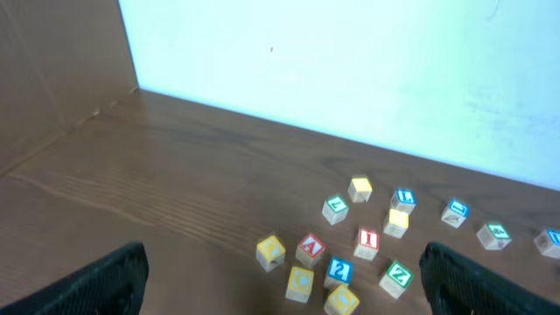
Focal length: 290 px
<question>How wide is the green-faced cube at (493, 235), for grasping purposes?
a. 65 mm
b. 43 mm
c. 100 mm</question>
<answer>b</answer>
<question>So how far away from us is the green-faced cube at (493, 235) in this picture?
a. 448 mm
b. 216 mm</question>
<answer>a</answer>
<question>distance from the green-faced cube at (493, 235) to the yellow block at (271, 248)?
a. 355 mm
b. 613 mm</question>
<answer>a</answer>
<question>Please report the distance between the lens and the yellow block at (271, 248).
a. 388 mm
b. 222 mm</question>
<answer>a</answer>
